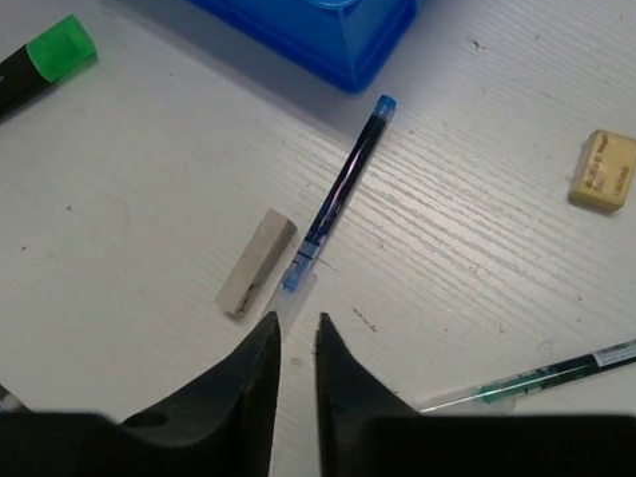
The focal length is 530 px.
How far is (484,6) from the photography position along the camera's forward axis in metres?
0.277

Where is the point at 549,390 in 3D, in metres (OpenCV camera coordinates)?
(0.107, 0.070, 0.237)

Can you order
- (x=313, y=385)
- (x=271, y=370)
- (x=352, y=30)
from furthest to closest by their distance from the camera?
(x=313, y=385) > (x=352, y=30) > (x=271, y=370)

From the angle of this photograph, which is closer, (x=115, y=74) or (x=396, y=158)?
(x=396, y=158)

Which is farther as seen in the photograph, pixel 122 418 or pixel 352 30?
pixel 122 418

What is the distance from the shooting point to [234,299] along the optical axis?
0.832 feet

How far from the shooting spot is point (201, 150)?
29.0 centimetres

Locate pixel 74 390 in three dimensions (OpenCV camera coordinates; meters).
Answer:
(-0.131, 0.082, 0.277)

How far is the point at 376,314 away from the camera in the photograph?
25.7 centimetres

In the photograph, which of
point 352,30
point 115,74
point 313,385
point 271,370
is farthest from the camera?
point 115,74

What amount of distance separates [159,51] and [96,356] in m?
0.175

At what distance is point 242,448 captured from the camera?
2.94 inches

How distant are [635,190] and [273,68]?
19.4 cm

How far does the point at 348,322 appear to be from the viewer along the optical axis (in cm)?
25.8

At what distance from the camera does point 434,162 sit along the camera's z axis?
0.266 metres

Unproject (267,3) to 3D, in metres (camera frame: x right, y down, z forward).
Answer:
(-0.023, -0.107, 0.243)

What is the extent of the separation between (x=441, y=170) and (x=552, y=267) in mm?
71

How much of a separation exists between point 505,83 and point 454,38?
0.036 m

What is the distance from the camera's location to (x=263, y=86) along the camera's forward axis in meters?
0.290

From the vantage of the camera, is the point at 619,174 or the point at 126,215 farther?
the point at 126,215

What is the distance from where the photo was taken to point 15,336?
0.289 metres

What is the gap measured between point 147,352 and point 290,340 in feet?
0.255

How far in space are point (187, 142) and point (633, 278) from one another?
0.774ft
